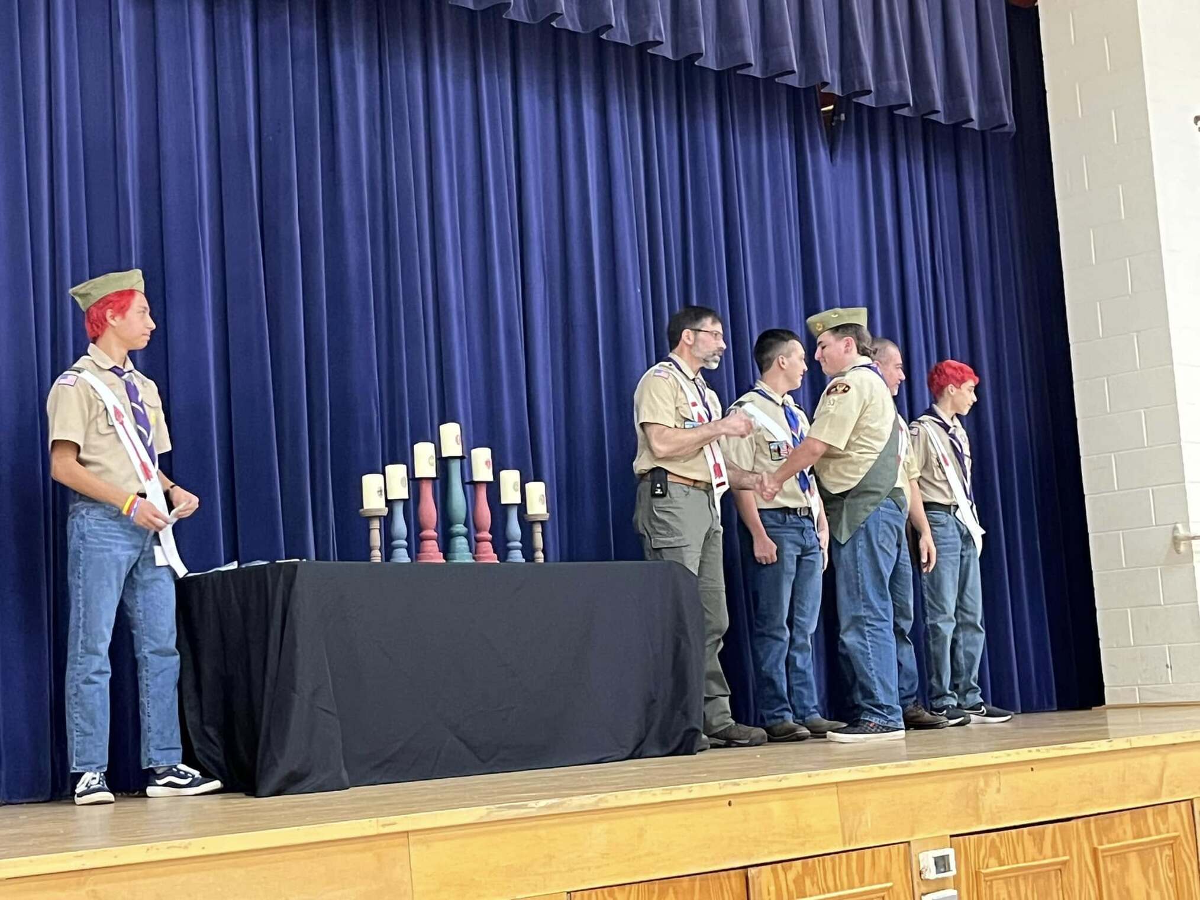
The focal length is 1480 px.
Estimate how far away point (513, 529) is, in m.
4.42
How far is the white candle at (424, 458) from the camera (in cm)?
434.6
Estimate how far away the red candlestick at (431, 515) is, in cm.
429.3
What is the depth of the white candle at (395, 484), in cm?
431.6
